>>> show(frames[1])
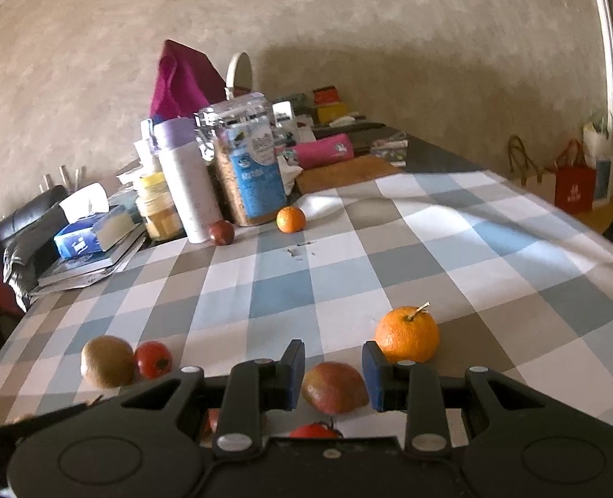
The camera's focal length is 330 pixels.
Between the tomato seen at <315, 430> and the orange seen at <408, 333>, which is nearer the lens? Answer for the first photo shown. In the comparison between the orange seen at <408, 333> and the tomato seen at <315, 430>, the closer to the camera is the tomato.
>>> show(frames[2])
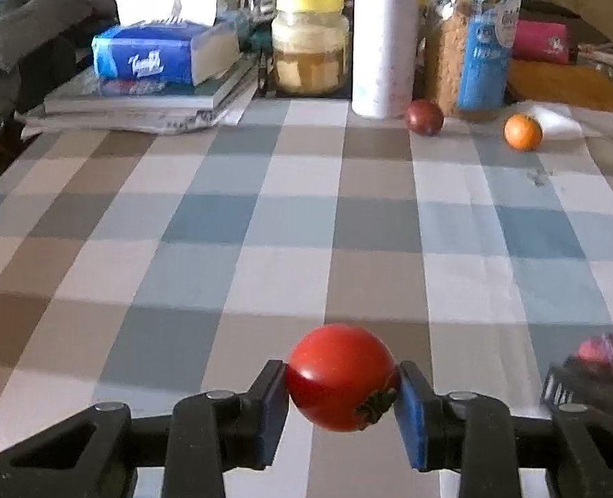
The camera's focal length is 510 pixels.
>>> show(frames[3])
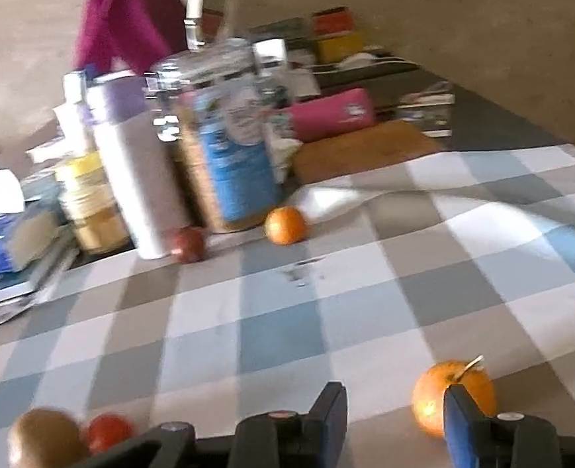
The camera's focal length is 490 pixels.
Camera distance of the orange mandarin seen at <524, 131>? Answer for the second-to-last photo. As far as I can tell, the orange mandarin seen at <524, 131> is 448 millimetres from the camera.
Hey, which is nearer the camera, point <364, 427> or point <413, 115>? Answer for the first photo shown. Between point <364, 427> and point <413, 115>, the one that comes first in depth is point <364, 427>.
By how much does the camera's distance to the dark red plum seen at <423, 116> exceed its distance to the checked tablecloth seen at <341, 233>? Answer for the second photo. Along the optical axis, the dark red plum seen at <423, 116> is offset behind the checked tablecloth seen at <341, 233> by 95 millimetres.
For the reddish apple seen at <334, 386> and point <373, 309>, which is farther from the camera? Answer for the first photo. Seen from the camera, of the reddish apple seen at <334, 386> and point <373, 309> the further one is point <373, 309>.
